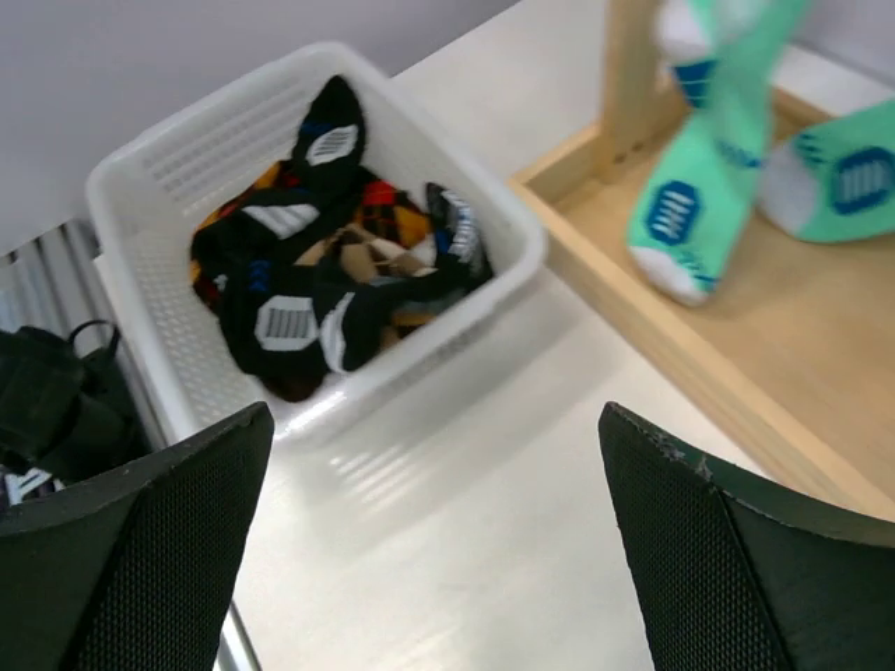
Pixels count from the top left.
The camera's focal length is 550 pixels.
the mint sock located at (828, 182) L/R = right
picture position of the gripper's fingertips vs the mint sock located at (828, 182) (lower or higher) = lower
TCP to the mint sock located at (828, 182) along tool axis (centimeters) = 27.6
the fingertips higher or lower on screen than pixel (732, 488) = higher
